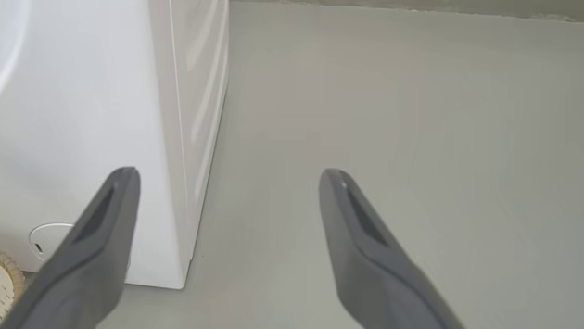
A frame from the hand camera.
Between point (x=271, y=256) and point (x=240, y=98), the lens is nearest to point (x=271, y=256).
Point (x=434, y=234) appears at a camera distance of 0.58 metres.
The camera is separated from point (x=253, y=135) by 0.66 metres.
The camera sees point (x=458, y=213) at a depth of 0.61 metres.
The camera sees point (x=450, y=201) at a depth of 0.62 metres.
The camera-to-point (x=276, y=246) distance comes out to 0.55 metres.
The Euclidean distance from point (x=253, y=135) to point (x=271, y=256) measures 0.19 metres.
